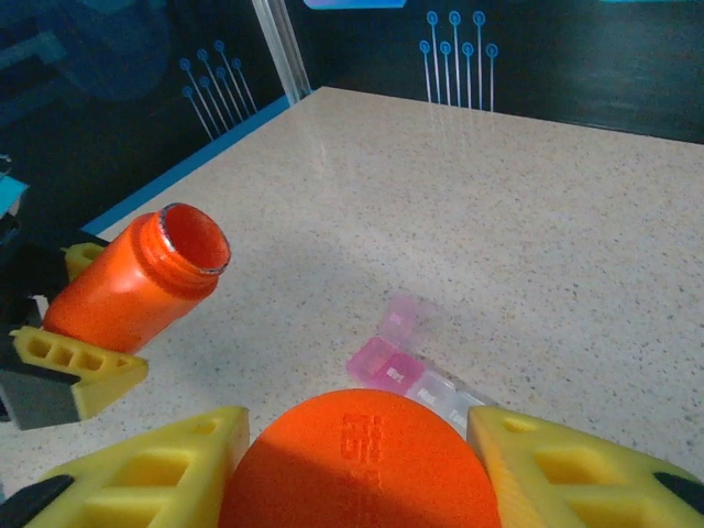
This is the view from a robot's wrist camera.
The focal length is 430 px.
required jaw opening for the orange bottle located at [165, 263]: 48 mm
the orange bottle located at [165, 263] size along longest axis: 90 mm
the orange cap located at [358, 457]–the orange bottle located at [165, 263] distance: 155 mm
